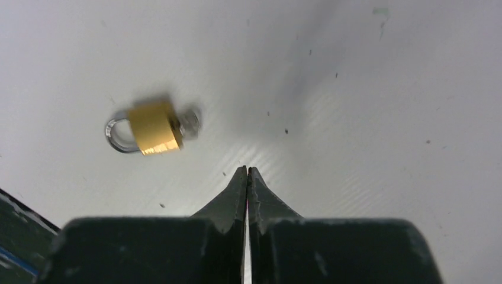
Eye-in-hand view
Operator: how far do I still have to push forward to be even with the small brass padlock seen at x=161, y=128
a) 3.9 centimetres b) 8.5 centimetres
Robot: a
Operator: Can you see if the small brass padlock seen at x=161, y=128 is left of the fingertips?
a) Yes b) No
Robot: a
